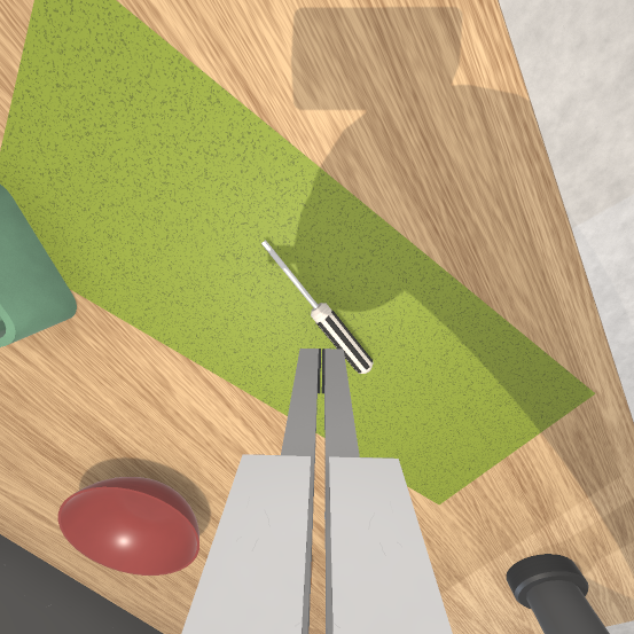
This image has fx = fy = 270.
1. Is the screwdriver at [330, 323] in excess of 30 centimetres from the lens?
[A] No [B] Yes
A
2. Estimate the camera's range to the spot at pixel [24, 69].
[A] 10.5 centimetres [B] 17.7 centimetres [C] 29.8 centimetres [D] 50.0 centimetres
B
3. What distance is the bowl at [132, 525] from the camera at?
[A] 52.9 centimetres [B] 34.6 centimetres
B
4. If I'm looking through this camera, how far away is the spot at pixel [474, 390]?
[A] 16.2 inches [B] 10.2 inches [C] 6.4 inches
B
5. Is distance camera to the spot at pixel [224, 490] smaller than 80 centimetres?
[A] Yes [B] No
A
